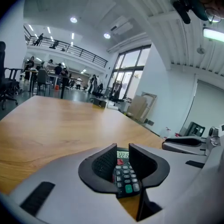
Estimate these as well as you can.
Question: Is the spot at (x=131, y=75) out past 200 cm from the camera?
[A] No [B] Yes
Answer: B

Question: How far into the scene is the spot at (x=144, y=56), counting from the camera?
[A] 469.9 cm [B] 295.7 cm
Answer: B

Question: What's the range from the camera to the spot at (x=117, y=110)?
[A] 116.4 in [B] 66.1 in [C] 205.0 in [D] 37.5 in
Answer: D

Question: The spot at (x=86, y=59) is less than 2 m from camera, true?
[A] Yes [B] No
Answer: B

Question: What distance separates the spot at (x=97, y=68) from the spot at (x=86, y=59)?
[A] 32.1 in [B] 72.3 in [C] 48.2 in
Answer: C

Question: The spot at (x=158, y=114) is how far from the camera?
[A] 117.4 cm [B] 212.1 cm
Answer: B

